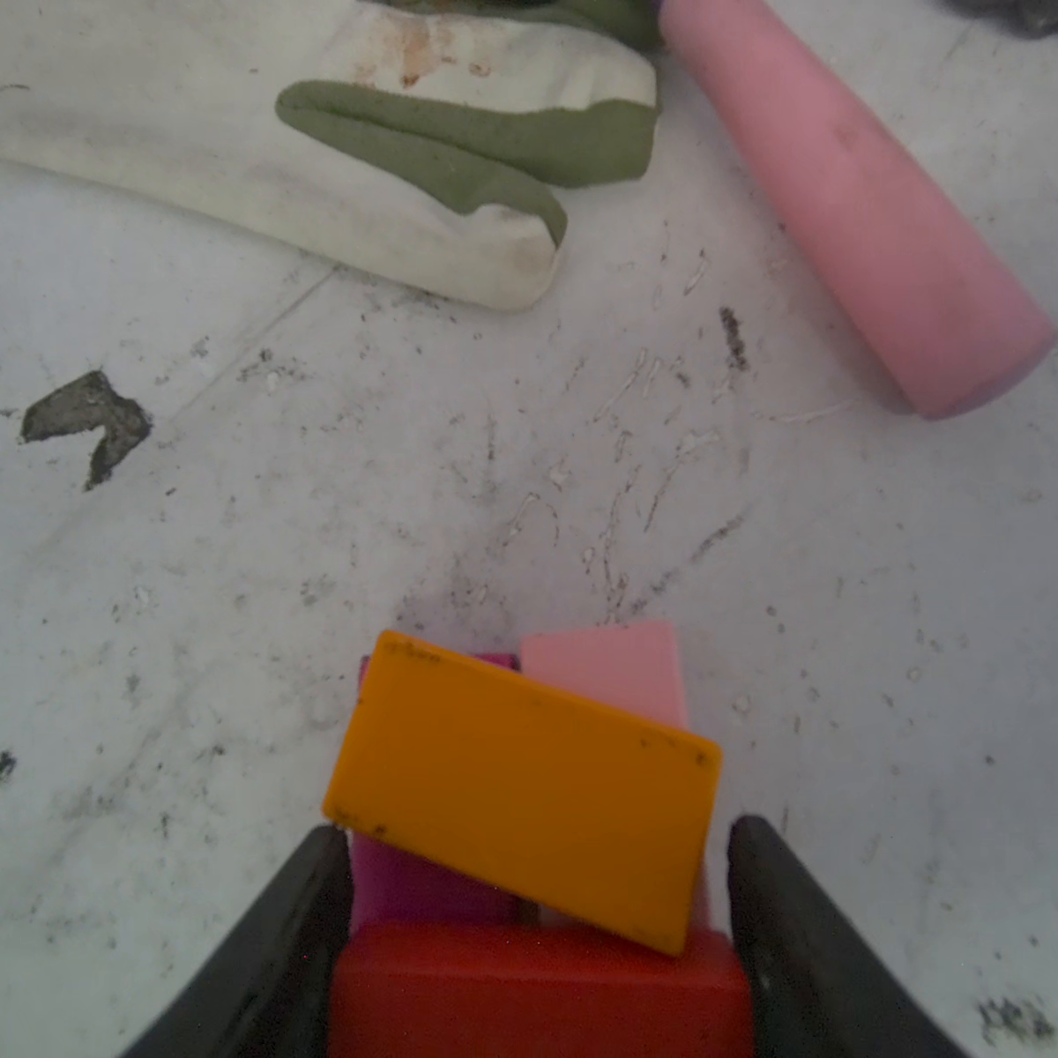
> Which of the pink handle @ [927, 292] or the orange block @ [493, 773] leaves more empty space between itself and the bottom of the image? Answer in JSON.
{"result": "the pink handle"}
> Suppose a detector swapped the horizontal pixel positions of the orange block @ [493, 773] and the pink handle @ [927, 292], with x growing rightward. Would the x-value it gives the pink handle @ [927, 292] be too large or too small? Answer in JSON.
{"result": "too small"}
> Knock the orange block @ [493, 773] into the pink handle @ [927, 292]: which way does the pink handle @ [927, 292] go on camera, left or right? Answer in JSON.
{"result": "right"}
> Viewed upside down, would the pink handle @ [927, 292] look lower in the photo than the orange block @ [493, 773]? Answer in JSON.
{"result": "yes"}
